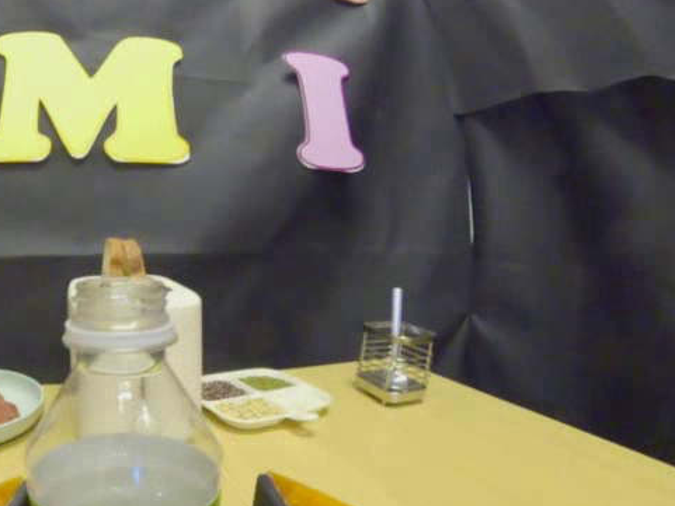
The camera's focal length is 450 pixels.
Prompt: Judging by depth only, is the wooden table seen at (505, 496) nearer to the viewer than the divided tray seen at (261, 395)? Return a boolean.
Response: true

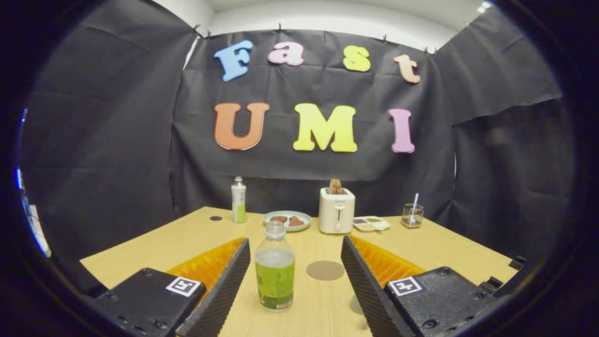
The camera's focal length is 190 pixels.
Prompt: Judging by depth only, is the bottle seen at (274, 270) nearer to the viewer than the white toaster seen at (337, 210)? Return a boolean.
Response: true

